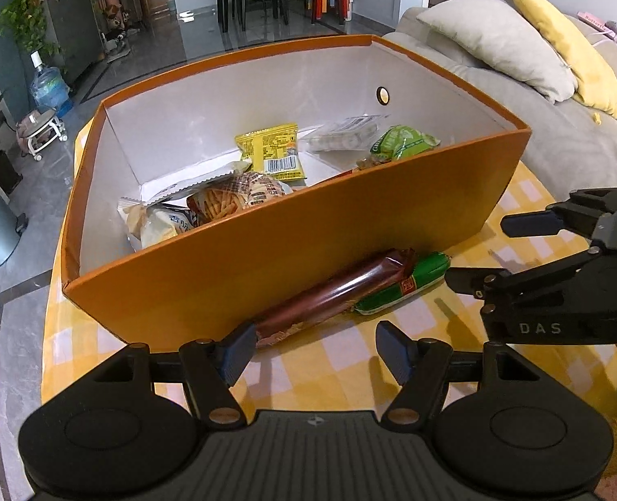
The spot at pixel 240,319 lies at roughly seventeen centimetres from the camera.
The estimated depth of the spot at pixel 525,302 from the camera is eleven centimetres.
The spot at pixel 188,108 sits twenty-six centimetres from the camera.
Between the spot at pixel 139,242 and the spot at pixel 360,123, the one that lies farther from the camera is the spot at pixel 360,123.
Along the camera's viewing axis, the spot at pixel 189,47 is one hundred ninety-six centimetres out.
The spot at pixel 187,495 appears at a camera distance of four centimetres.
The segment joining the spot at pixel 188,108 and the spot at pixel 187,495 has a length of thirty centimetres.
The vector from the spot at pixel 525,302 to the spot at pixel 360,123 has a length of twenty-four centimetres.
